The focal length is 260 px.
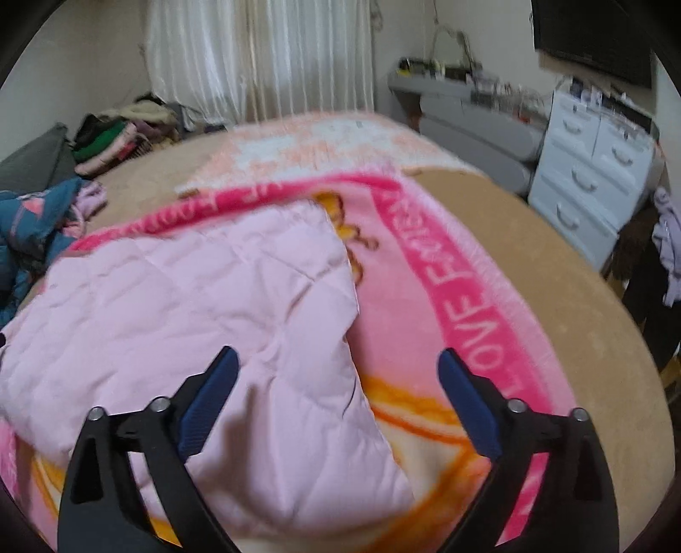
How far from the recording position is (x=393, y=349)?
22.5 cm

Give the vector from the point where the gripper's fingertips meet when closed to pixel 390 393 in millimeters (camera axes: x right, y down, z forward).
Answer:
(41, 56, 66)

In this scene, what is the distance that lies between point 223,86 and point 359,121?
5.519 ft

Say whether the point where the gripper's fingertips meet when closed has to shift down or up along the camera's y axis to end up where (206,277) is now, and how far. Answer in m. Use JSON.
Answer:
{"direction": "up", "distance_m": 0.038}

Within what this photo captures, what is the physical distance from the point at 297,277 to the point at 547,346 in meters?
0.256

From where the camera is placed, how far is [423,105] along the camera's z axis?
63.01 inches

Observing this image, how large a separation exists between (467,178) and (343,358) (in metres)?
0.547

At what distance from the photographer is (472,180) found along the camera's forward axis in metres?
0.505

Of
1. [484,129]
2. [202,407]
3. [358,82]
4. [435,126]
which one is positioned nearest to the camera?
[202,407]

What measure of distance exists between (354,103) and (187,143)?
5.453 ft

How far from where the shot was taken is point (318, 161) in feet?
1.941

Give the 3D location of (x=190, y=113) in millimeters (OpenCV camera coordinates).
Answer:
(-1365, -1533, 1760)

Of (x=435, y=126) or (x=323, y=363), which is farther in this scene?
(x=435, y=126)

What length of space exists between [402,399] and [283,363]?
113 millimetres

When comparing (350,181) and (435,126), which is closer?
(350,181)

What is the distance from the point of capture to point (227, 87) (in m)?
1.702

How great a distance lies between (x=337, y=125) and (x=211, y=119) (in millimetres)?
1729

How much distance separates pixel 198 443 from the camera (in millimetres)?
64

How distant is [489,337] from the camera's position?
0.221 metres

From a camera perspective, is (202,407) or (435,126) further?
(435,126)

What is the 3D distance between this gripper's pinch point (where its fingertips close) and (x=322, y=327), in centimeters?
2.2

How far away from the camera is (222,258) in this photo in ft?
0.655

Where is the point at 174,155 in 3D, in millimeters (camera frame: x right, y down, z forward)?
(-764, -577, 940)

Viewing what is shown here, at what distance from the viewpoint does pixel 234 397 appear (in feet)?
0.380

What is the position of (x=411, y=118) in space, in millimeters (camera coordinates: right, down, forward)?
(724, -1597, 2165)

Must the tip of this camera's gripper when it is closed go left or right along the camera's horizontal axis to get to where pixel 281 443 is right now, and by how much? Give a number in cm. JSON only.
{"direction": "left", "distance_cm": 2.7}

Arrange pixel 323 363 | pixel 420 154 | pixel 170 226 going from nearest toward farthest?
pixel 323 363, pixel 170 226, pixel 420 154
